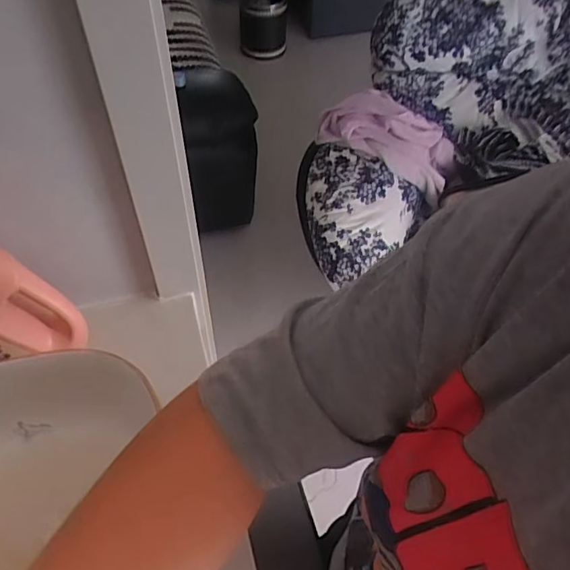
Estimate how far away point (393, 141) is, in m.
1.348
